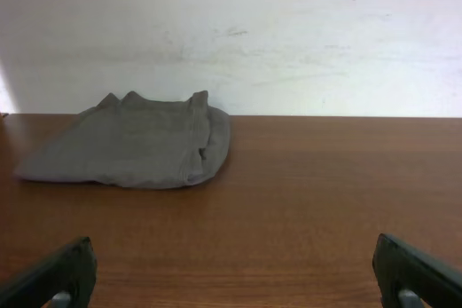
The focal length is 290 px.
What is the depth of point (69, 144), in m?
0.47
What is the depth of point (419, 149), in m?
0.50
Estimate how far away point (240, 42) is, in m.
0.56
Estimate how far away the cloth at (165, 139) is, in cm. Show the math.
Real size: about 30.6 cm
Edges: (47, 143), (229, 138)
Size in pixels = sqrt((229 - 47)^2 + (143 - 138)^2) = 182 px
Distance from the camera = focal length * real size / size in pixels = 290 * 30.6 / 182 = 48.8 cm
